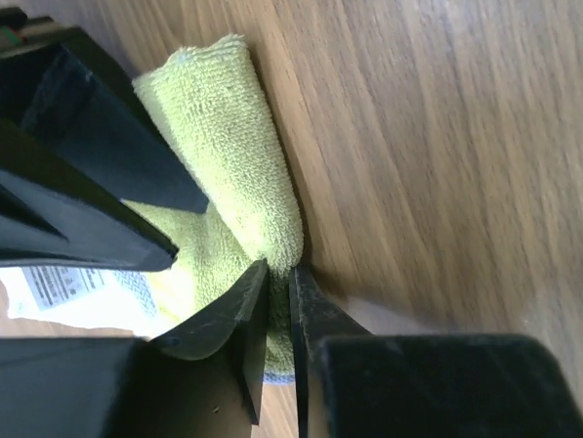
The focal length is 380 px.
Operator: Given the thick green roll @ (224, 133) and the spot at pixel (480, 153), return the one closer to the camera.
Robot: spot at pixel (480, 153)
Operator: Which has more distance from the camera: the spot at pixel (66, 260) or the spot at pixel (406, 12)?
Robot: spot at pixel (66, 260)
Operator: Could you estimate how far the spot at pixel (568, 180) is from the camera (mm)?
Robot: 93
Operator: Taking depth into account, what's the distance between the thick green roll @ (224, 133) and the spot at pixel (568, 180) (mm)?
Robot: 102
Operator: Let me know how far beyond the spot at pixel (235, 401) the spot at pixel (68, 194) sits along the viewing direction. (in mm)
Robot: 36
